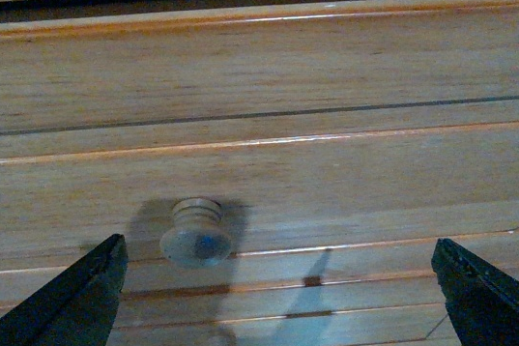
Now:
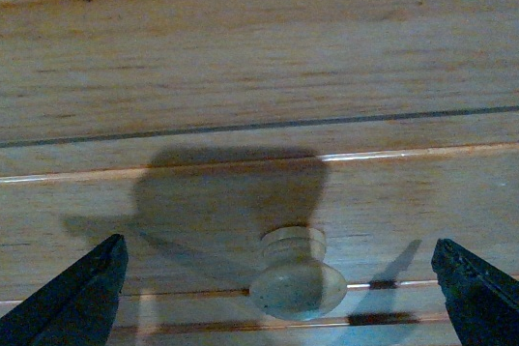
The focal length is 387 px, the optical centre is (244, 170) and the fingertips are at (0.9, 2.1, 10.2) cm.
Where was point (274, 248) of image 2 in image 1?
[181, 213]
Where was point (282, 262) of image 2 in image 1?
[182, 222]
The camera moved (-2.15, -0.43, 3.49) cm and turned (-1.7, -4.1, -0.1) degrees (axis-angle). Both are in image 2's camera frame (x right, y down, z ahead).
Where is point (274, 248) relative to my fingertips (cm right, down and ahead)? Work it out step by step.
Same point in image 1: (181, 213)
Lens distortion: small
With the camera's turn undone = (181, 213) rotated by (1.7, 4.1, 0.1) degrees = (209, 201)
Disparity in x = 209 − 274 = -65 px
Pixels from centre = 209 − 244 = -35 px
Depth = (focal length × move right − pixels from centre × move ahead) ÷ disparity = (387 × (-2.15) − (-35) × 3.49) ÷ (-65) = (-832.05 − (-122.15)) ÷ (-65) = -709.9 ÷ (-65) = 10.9 cm
Right of the camera = (x − centre x) × depth ÷ focal length = (274 − 244) × 10.9 ÷ 387 = 0.8 cm
Down from the camera = (y − centre y) × depth ÷ focal length = (248 − 170) × 10.9 ÷ 387 = 2.2 cm
Offset = (right, down, depth) − fingertips = (0.8, 2.2, 10.9) − (0.9, 2.1, 10.2) = (-0.1, 0.1, 0.7) cm
Between the fingers? maybe
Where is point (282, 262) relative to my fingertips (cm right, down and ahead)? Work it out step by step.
Same point in image 1: (182, 222)
Lens distortion: small
With the camera's turn undone = (182, 222) rotated by (1.7, 4.1, 0.1) degrees = (210, 210)
Disparity in x = 210 − 282 = -72 px
Pixels from centre = 210 − 244 = -34 px
Depth = (focal length × move right − pixels from centre × move ahead) ÷ disparity = (387 × (-2.15) − (-34) × 3.49) ÷ (-72) = (-832.05 − (-118.66)) ÷ (-72) = -713.39 ÷ (-72) = 9.9 cm
Right of the camera = (x − centre x) × depth ÷ focal length = (282 − 244) × 9.9 ÷ 387 = 1.0 cm
Down from the camera = (y − centre y) × depth ÷ focal length = (262 − 170) × 9.9 ÷ 387 = 2.4 cm
Offset = (right, down, depth) − fingertips = (1.0, 2.4, 9.9) − (0.9, 2.1, 10.2) = (0.1, 0.3, -0.3) cm
Between the fingers? yes
